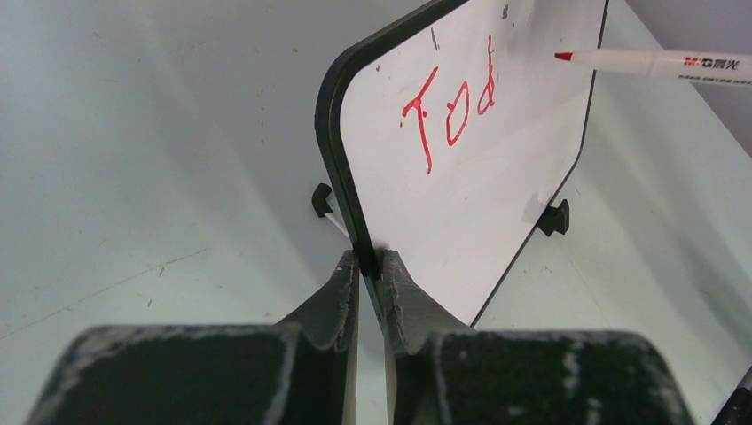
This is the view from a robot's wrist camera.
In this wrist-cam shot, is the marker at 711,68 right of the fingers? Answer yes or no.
yes
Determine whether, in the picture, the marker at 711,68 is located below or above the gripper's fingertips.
above
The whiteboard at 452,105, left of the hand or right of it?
right
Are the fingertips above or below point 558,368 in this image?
above
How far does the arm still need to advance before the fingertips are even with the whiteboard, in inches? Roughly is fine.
2
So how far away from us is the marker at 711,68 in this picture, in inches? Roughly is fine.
5
